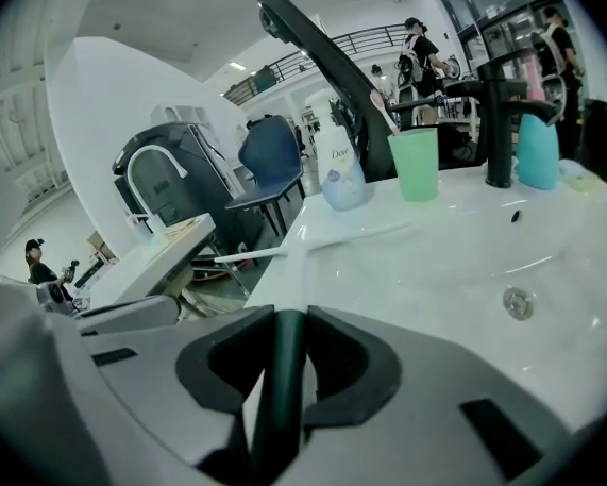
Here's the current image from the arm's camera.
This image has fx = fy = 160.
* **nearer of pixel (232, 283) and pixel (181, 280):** Pixel (181, 280).
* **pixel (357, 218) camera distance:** 21 centimeters.
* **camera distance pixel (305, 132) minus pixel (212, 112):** 229 centimeters.
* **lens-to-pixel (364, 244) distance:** 18 centimeters.
